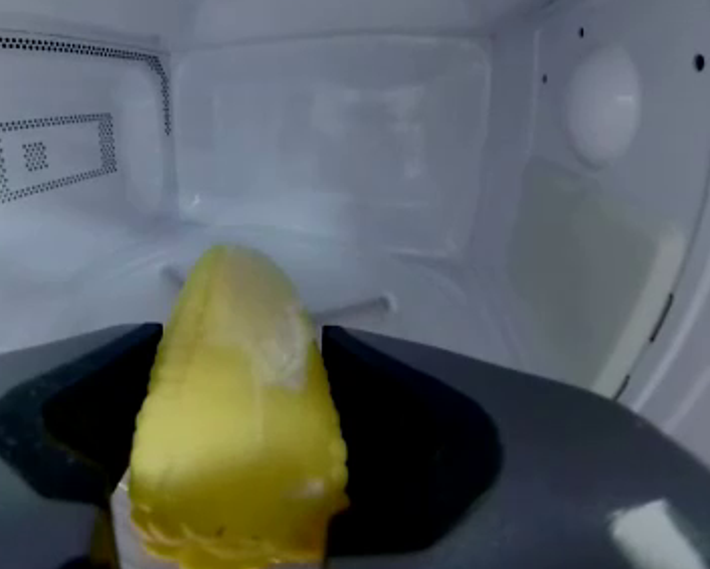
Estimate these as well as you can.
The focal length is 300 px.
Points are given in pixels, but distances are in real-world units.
Give an estimate of the distance between the spot at (97, 344) and the spot at (268, 153). A rough figure will do. -> Around 24 centimeters.
what is distance of the spot at (67, 159) to the camera
A rough figure will do. -> Around 15 centimeters.
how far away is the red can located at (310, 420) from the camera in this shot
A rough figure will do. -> Not in view.
Find a microwave. Give the pixel, then the depth in cm. -> (322, 143), 25 centimeters
